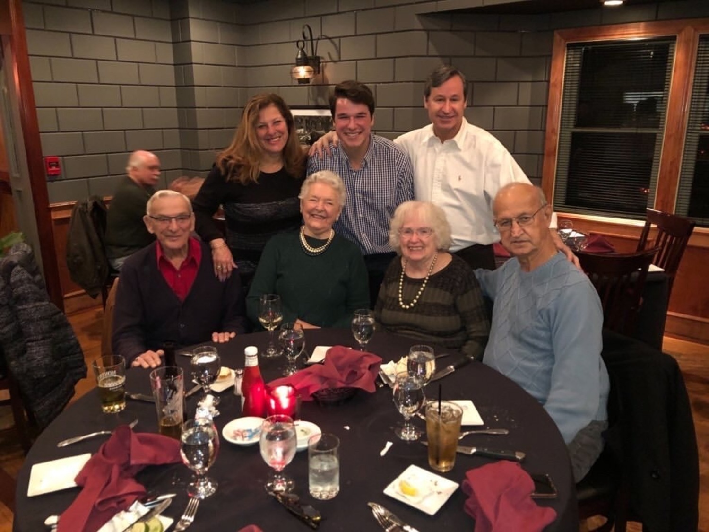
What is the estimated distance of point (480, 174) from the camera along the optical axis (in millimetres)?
2590

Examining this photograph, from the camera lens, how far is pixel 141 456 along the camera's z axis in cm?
122

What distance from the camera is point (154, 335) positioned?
227 centimetres

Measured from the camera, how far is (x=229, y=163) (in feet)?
8.30

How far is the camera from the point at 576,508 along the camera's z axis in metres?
1.20

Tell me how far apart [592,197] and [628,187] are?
0.28 m

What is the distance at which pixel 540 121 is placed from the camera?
15.0ft

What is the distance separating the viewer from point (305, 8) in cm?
487

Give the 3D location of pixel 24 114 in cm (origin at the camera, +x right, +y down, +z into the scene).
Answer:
(-225, -103, 397)

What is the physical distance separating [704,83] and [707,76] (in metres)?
0.04

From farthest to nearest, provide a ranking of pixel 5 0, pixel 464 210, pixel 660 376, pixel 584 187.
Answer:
pixel 584 187 > pixel 5 0 > pixel 464 210 > pixel 660 376

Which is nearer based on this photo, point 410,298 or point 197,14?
point 410,298

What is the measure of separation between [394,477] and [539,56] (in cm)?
407

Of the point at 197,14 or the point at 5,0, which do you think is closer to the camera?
the point at 5,0

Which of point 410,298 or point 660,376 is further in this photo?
point 410,298

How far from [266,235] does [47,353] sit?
3.56ft

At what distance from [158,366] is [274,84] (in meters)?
4.02

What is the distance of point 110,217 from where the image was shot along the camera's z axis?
392cm

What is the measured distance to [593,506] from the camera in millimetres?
1642

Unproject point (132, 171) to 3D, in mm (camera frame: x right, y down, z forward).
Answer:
(-1569, -665, 4113)

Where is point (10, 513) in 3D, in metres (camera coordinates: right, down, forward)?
(-1.40, 1.00, 2.37)

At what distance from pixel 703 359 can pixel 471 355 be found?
2.75 meters

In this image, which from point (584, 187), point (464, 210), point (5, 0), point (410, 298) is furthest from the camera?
point (584, 187)
